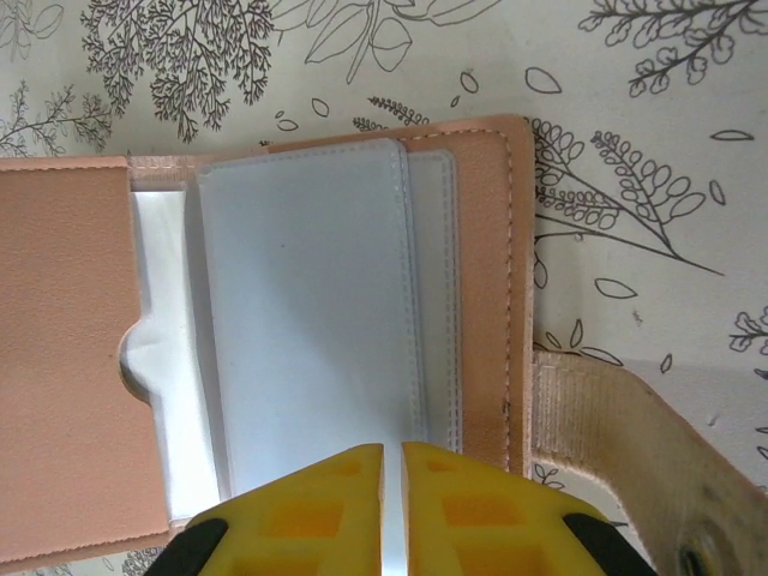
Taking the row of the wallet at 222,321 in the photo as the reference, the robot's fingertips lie below it.
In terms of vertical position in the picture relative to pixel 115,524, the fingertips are further up.
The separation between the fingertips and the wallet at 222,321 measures 5.1 cm.
